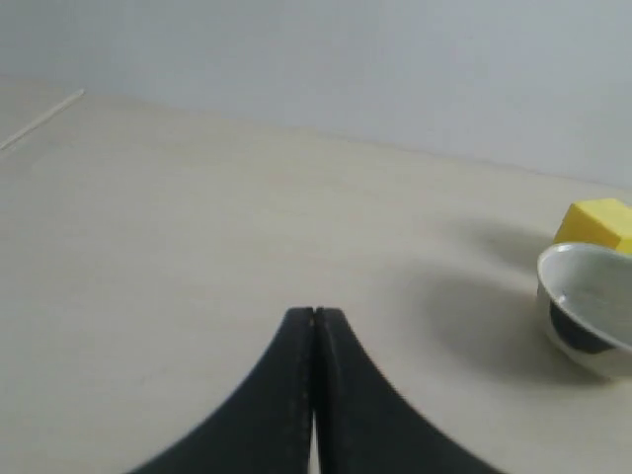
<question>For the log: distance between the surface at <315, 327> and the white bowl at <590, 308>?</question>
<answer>39.0 centimetres.</answer>
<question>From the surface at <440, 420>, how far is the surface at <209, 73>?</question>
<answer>51.5 centimetres.</answer>
